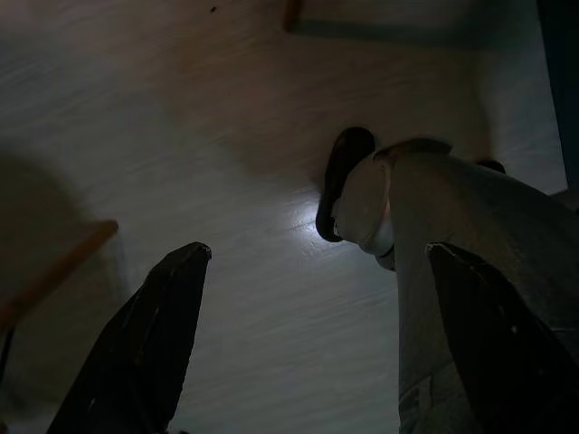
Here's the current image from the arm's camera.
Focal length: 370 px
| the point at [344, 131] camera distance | 625mm |
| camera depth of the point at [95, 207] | 645mm |
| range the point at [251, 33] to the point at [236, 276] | 420mm |
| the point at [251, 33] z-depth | 599mm |
